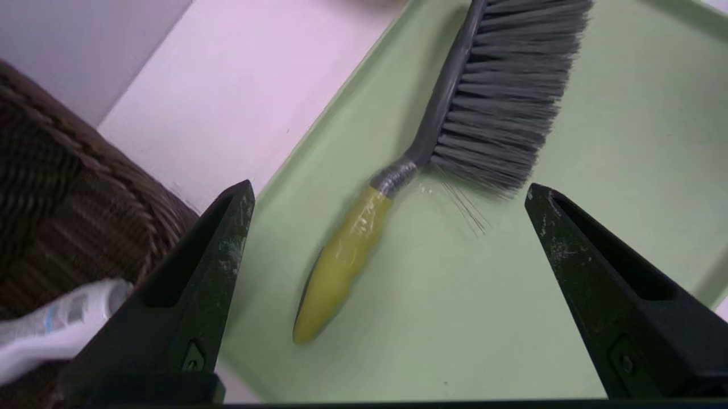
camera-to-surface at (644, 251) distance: 8.9 inches
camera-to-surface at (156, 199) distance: 7.1 inches
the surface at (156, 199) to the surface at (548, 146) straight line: 9.4 inches
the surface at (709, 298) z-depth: 8.5 inches
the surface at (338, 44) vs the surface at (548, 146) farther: the surface at (338, 44)
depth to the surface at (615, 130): 9.4 inches
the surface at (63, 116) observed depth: 7.6 inches
